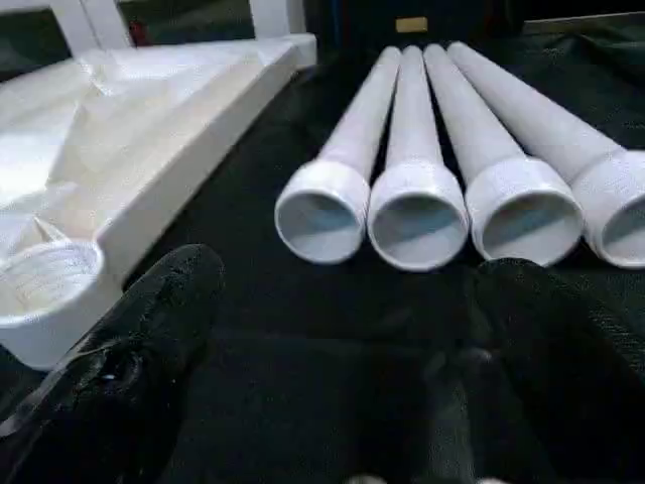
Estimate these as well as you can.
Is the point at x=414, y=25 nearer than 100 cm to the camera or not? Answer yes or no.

yes

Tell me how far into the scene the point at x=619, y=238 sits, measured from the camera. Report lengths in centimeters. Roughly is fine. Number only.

18

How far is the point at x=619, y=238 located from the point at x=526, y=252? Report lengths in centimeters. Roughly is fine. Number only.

4

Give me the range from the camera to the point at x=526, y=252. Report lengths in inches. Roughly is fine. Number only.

7

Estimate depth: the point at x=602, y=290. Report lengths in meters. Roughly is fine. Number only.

0.17

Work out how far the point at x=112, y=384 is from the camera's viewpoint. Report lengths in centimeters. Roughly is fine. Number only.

6

